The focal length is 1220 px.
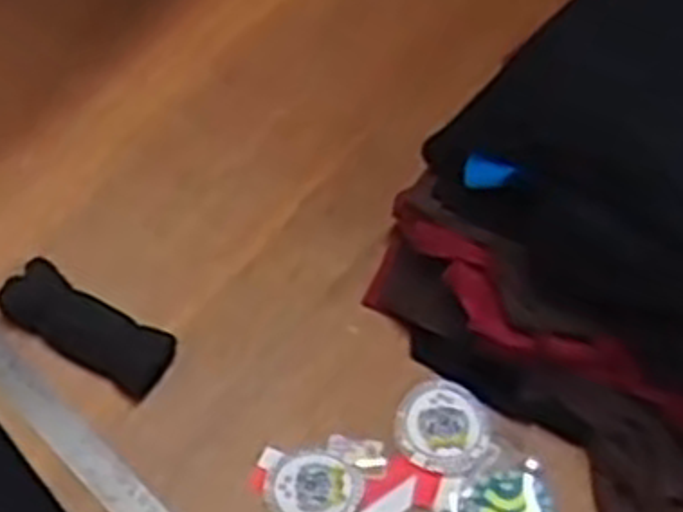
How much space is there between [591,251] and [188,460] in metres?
0.300

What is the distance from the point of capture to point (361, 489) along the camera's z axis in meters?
0.809

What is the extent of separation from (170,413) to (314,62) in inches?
12.82

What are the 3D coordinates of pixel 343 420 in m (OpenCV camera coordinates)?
(0.001, 0.114, 0.847)

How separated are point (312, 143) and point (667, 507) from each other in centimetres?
37.5

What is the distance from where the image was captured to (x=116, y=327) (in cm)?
85.0

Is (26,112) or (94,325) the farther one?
(26,112)

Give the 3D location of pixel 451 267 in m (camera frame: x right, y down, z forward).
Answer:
(0.073, 0.008, 0.820)

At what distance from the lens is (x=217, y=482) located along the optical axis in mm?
816

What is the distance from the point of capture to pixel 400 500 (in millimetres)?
817

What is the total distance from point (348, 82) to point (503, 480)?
1.151ft

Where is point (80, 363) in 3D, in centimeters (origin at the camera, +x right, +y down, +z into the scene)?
(-18.4, 7.5, 85.1)

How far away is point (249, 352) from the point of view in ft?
2.822

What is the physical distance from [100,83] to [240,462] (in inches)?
13.29

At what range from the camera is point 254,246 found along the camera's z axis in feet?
2.964

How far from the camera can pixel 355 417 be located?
849 mm

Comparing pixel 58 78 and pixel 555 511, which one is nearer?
pixel 555 511

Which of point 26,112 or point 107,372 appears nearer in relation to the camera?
point 107,372

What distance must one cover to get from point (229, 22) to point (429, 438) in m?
0.384

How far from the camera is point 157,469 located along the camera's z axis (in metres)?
0.816

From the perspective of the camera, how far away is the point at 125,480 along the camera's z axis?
31.76 inches

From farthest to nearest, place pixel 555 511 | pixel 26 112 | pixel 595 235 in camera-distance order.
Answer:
pixel 26 112
pixel 555 511
pixel 595 235

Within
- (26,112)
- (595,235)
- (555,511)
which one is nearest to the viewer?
(595,235)
